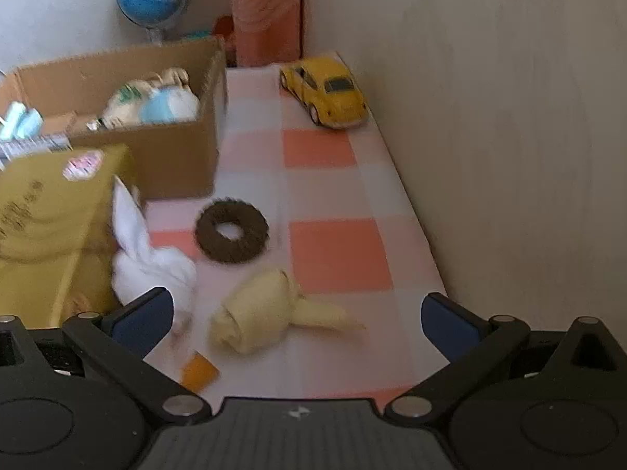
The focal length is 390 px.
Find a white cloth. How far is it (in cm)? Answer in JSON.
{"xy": [146, 258], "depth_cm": 17.9}
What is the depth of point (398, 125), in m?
0.28
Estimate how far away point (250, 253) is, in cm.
21.3
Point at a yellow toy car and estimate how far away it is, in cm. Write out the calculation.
Pixel: (325, 97)
Endpoints: (305, 110), (350, 71)
Size in the image = sqrt((350 - 305)^2 + (110 - 71)^2) = 60 px
Actual size: about 5.3 cm
Distance = focal length * actual size / size in the image = 390 * 5.3 / 60 = 34.5 cm
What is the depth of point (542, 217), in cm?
12.9
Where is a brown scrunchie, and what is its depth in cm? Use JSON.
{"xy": [233, 231], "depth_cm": 22.9}
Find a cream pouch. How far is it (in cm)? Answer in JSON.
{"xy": [130, 100], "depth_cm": 30.6}
